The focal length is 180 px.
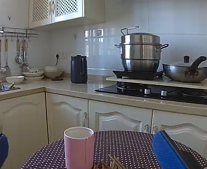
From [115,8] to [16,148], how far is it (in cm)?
140.5

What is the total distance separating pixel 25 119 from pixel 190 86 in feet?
3.481

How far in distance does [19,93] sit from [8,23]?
84.6 cm

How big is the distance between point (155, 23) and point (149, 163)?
115.8 centimetres

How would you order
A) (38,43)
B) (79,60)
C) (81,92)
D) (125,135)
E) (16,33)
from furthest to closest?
(38,43) → (16,33) → (79,60) → (81,92) → (125,135)

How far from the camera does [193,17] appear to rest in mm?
1172

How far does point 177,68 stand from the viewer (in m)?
0.932

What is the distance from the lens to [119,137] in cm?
66.9

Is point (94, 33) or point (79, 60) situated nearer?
point (79, 60)

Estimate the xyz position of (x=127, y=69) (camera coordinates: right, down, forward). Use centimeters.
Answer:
(15.6, -9.5, 114.1)

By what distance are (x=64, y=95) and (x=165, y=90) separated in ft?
2.112

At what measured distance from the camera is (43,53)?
1.870 metres

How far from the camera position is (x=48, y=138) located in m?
1.321

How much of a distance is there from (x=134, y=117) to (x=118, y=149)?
0.372 meters

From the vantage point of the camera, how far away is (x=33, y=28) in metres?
1.659

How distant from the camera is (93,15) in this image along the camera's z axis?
1405 millimetres

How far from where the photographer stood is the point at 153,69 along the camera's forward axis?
1.108 meters

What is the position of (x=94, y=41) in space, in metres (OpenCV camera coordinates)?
(-0.088, -0.412, 1.681)

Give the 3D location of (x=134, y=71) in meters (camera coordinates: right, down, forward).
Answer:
(0.199, -0.084, 1.113)

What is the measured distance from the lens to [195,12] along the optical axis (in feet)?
3.774

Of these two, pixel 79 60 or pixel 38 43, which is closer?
pixel 79 60

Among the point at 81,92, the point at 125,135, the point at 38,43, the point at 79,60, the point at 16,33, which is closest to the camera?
the point at 125,135

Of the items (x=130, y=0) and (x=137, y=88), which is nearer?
(x=137, y=88)
